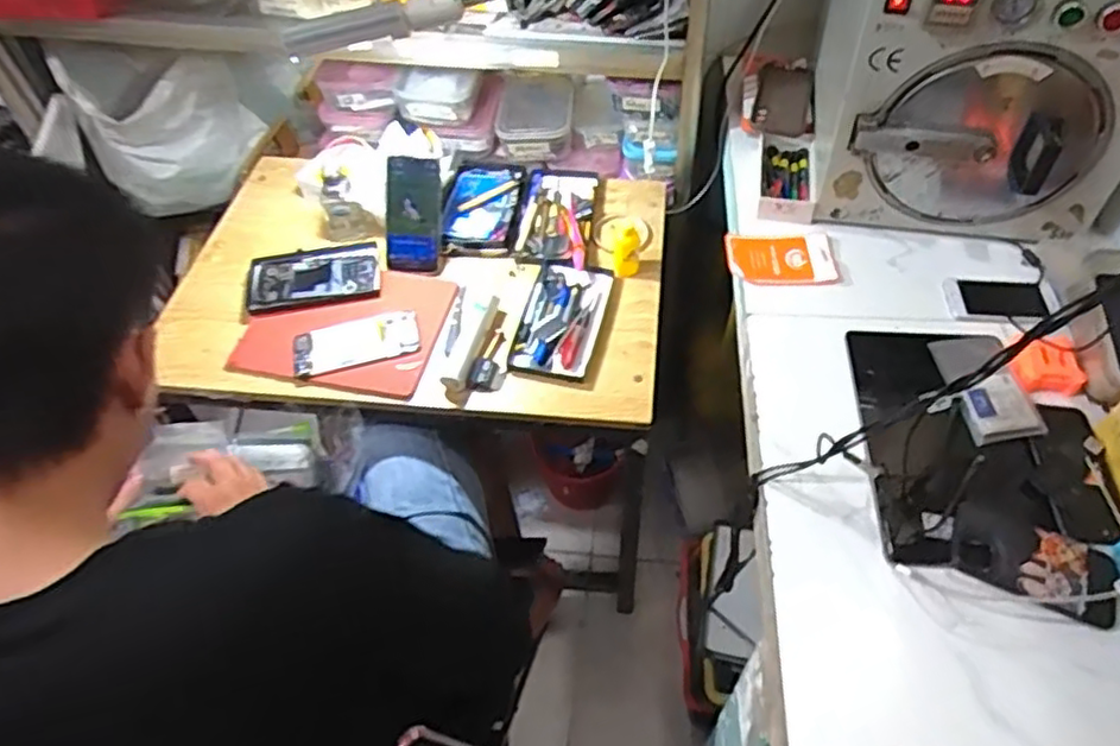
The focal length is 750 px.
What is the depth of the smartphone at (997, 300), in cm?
94.6
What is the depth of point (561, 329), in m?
0.98
